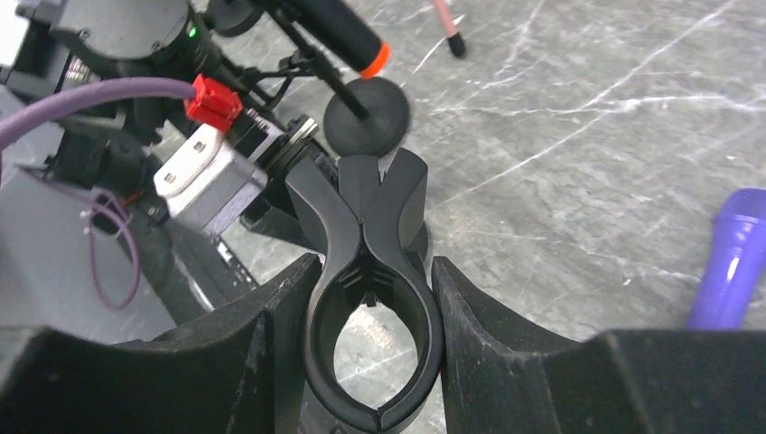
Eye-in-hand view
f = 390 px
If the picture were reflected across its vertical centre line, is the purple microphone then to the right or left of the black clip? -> left
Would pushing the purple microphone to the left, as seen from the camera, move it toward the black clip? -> yes
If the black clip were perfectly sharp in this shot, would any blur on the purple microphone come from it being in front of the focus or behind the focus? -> behind the focus
